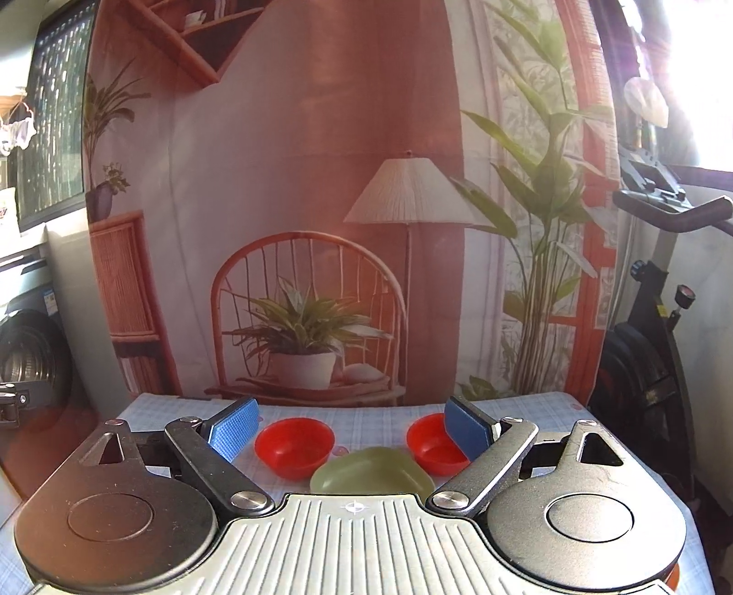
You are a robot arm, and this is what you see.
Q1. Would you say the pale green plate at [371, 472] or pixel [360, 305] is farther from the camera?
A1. Pixel [360, 305]

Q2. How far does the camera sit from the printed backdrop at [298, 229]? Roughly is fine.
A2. ~0.63 meters

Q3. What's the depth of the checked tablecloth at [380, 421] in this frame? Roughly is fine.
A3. ~0.59 meters

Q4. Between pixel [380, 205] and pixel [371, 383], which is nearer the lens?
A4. Pixel [380, 205]

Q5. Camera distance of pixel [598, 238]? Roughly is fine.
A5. ~0.60 meters

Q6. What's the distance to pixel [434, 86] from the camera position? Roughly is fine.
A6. ~0.52 meters

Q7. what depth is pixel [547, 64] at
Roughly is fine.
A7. ~0.47 meters

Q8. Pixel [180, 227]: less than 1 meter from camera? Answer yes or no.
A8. Yes

